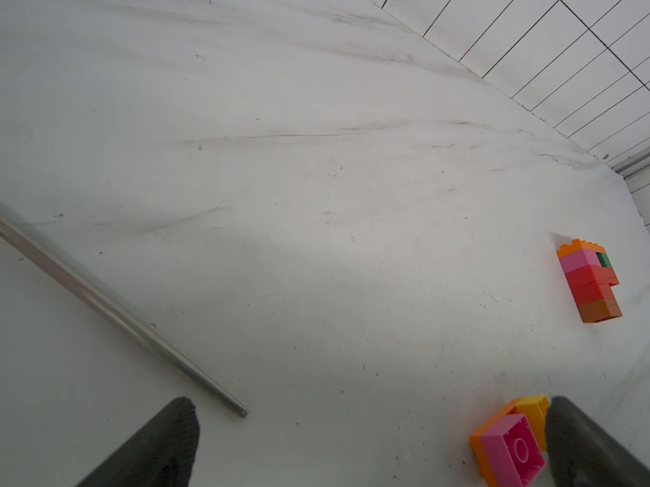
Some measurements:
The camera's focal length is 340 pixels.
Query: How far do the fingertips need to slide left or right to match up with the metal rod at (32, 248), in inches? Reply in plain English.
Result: Maybe 5.9 inches left.
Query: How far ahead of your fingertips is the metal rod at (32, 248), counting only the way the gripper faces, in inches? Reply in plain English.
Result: About 2.6 inches.
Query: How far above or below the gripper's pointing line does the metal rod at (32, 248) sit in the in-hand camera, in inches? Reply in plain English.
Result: That's 0.4 inches up, gripper frame.
